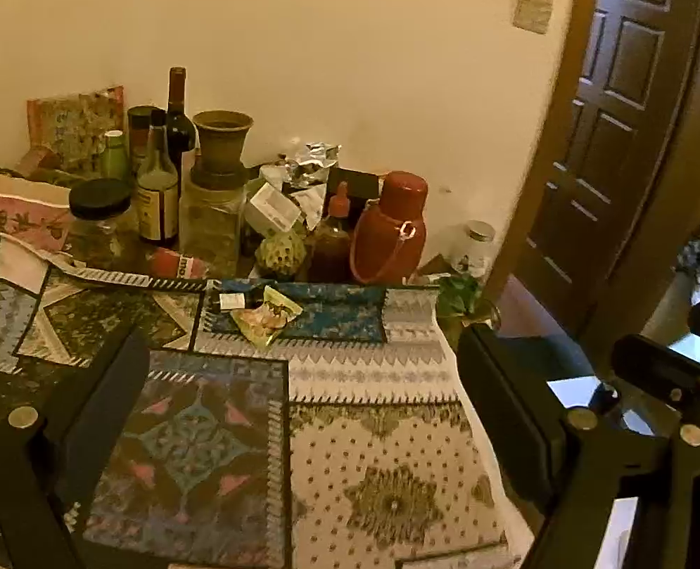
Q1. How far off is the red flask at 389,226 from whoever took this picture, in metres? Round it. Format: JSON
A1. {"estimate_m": 0.58}

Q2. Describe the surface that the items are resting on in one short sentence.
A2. The items are on a table covered with a patchwork-style patterned cloth.

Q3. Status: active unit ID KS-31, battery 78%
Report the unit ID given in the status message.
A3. Unit ID KS-31

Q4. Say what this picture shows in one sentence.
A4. A gripper reaches toward a cloth-covered table crowded with bottles, jars, a red flask, a plant pot and a small yellow packet, with a dark door to the right.

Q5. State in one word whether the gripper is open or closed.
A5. Open

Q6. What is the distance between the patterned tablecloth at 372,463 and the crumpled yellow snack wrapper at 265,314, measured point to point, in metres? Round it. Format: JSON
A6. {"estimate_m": 0.25}

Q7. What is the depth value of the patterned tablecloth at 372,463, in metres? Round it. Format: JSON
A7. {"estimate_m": 0.44}

